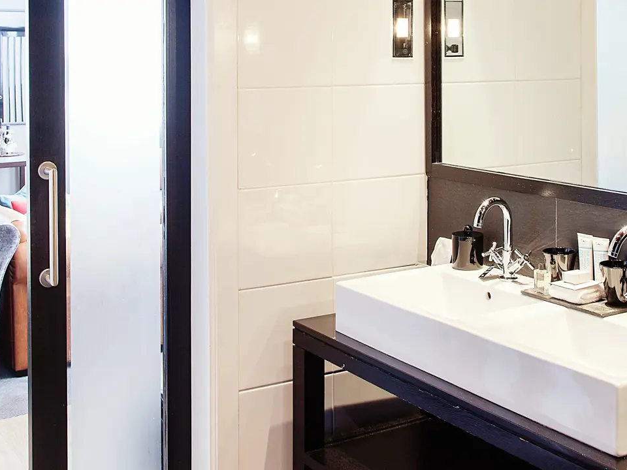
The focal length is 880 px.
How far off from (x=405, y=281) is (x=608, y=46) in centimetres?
71

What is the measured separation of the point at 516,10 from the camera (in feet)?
6.91

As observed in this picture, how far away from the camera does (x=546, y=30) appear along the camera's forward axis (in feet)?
6.64

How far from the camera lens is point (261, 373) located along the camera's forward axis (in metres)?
2.21

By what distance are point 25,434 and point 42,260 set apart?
0.46 metres

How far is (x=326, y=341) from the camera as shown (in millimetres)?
1998

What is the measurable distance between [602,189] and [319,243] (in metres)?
0.74

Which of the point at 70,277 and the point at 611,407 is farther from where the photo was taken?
the point at 70,277

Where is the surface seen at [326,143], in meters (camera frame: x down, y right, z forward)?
(-0.23, 0.03, 2.22)

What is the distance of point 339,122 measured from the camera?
223 centimetres

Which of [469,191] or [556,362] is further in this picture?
[469,191]

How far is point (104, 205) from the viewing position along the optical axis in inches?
84.7

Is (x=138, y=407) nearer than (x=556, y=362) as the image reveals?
No

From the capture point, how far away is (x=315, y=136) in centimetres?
220

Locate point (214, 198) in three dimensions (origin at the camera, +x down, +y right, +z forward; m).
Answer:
(-0.09, -0.23, 2.09)

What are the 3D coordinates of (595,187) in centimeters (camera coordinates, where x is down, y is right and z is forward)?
(-10, 60, 185)

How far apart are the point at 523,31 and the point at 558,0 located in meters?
0.14

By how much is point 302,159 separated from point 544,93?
1.99ft

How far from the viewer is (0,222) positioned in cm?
218

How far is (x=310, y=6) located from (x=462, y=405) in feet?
3.53

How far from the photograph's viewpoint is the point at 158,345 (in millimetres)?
2249
